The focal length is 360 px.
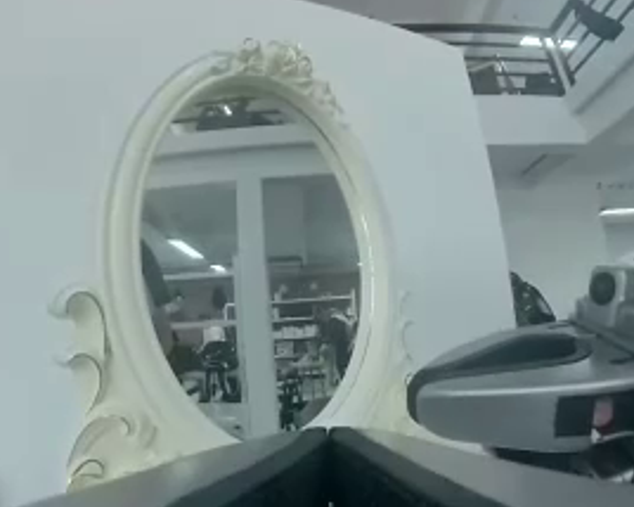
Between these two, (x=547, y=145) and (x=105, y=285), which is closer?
(x=105, y=285)

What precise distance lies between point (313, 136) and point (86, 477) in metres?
0.650

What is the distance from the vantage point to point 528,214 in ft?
13.215

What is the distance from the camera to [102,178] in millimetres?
364

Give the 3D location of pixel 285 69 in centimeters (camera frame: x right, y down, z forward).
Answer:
(-5.5, -31.8, 57.8)

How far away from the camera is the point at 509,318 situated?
993mm

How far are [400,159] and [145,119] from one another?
0.743 meters

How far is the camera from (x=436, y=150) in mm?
1029

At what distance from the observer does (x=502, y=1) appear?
385.4 centimetres

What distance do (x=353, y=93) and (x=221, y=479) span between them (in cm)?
110.6

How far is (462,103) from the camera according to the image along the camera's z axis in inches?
43.77

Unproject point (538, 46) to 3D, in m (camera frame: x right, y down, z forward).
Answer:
(2.322, -2.188, 3.118)

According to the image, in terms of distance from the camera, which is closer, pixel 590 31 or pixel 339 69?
pixel 339 69

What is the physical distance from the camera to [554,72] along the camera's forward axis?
3017 millimetres

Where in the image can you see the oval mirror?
[249, 264]

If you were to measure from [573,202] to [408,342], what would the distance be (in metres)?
4.700

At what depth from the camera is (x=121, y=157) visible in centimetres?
37.1

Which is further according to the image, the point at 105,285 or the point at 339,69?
the point at 339,69
